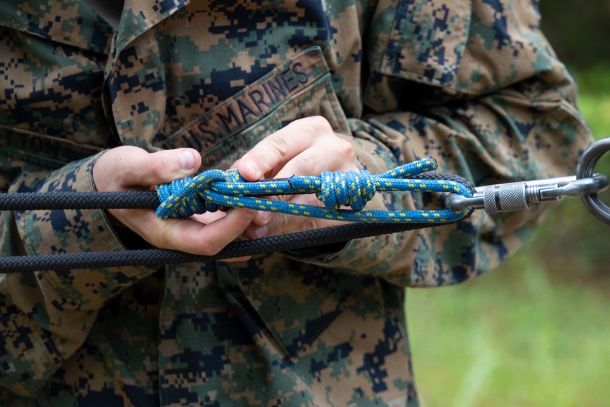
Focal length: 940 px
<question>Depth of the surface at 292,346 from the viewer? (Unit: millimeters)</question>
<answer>I'd estimate 732 millimeters.</answer>
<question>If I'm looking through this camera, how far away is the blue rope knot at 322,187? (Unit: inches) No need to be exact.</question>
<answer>About 24 inches from the camera.</answer>
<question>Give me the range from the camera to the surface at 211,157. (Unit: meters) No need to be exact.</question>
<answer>Depth: 0.70 meters.</answer>
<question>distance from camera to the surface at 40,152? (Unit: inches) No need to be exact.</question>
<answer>28 inches or so.</answer>
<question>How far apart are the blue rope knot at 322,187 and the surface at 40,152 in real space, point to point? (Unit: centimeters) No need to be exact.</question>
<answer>Roughly 24 centimeters.</answer>
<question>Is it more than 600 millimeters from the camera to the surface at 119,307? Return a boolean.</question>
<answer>true</answer>
